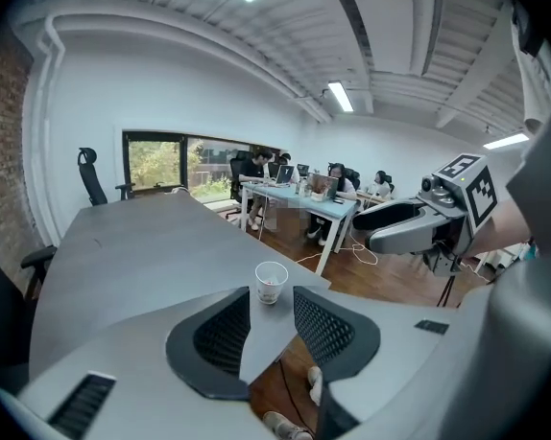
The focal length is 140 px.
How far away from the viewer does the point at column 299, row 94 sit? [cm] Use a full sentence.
The z-distance from the camera to the point at column 299, row 94 is 231.6 cm.
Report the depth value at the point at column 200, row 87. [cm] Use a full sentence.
In this image, the depth of the point at column 200, row 87 is roughly 150.7 cm.
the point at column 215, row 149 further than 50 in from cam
Yep.
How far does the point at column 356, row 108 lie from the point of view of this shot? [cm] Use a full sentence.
From where the picture was taken, the point at column 356, row 108 is about 298.1 cm away.
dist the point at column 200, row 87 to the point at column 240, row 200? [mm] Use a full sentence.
A straight line from the point at column 200, row 87 to the point at column 240, row 200 would be 1872 mm long.
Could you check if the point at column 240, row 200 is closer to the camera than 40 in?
Nope.
